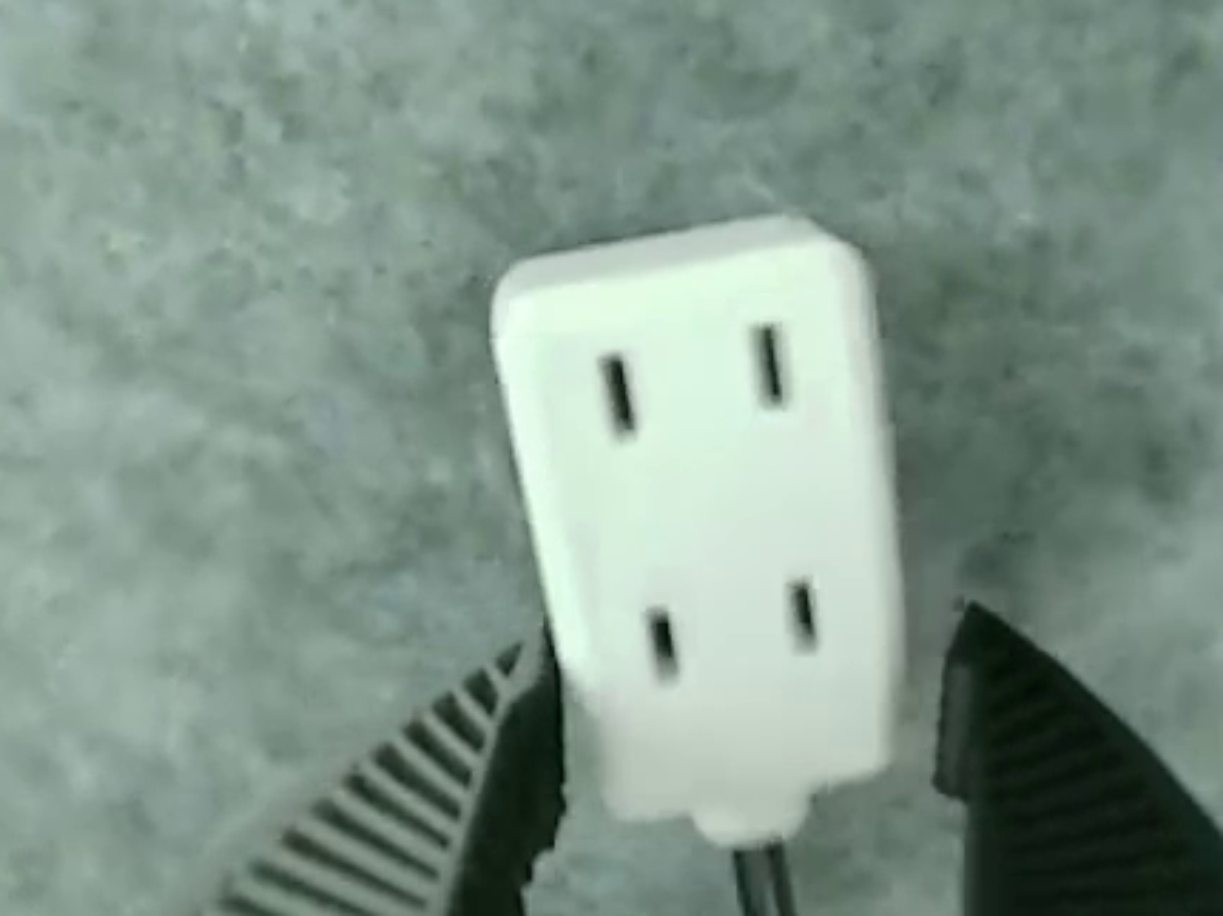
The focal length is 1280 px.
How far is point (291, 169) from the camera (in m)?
0.111
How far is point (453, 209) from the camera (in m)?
0.113
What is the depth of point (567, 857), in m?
0.137
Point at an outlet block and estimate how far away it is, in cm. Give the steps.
Location: (686, 462)
Opposite edges: (667, 233), (780, 837)
Apparent size = sqrt((780 - 667)**2 + (837 - 233)**2) = 614 px
Physical size ~ 5.2 cm
Distance from the camera = focal length * physical size / apparent size = 1280 * 5.2 / 614 = 10.8 cm
